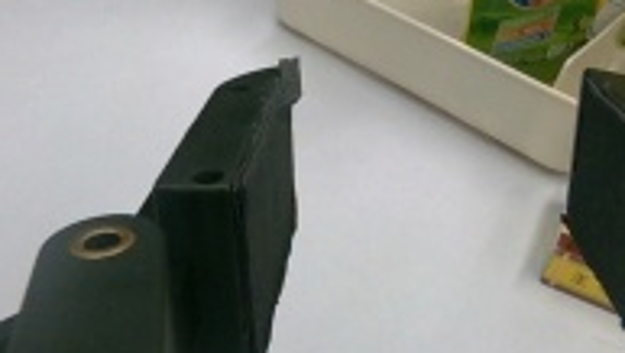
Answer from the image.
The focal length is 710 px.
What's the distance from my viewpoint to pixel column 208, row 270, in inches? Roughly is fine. ~3 inches.
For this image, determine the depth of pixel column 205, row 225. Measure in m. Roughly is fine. ~0.08 meters.
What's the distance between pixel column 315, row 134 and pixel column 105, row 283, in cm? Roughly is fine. ~29 centimeters.
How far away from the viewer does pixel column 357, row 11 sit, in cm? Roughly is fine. ~38 centimeters.
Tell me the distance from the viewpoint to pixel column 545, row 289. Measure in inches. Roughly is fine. ~12 inches.
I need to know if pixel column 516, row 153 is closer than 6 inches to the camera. No.
